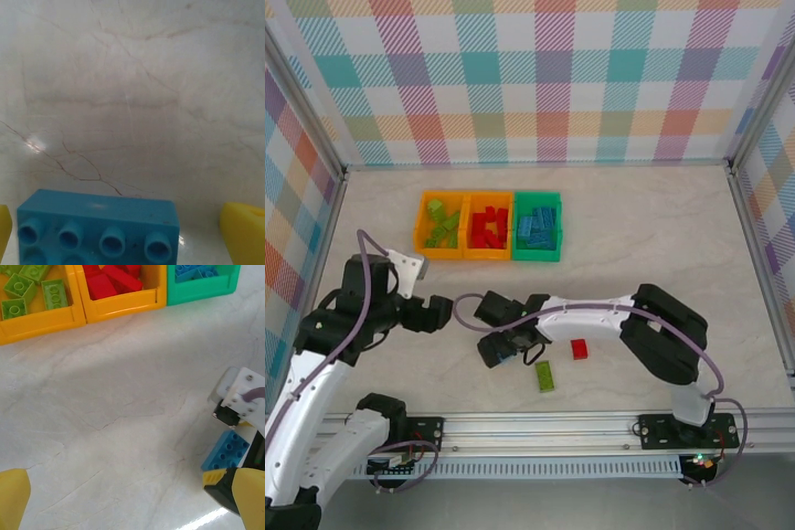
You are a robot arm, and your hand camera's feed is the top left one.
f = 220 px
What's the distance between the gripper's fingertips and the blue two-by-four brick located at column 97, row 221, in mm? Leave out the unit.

14

